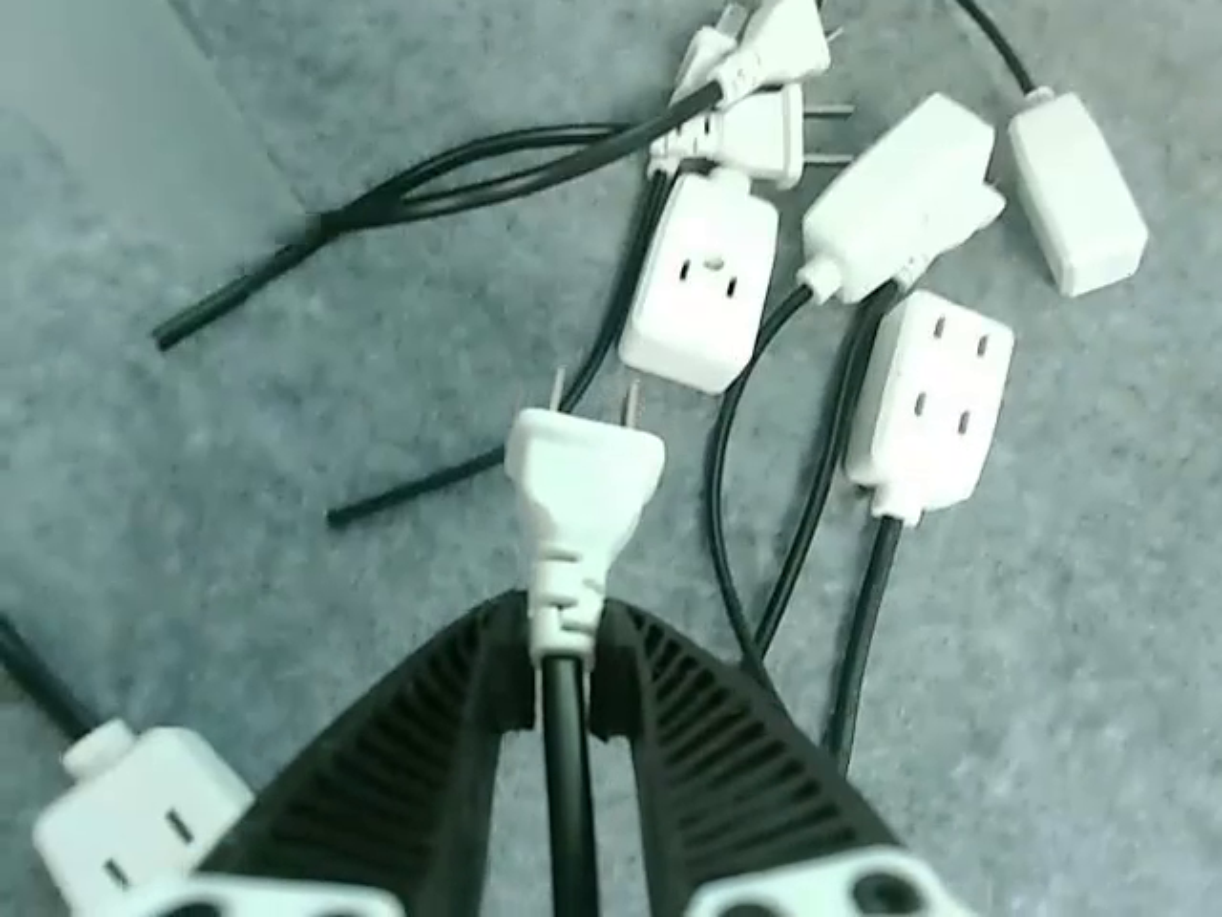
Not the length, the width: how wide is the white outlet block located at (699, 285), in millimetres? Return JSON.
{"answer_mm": 30}
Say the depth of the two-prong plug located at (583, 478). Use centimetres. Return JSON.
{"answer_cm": 13.5}
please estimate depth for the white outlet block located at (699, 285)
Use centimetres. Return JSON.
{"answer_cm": 20.3}
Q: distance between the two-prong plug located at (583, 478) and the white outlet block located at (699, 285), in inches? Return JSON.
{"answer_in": 3.3}
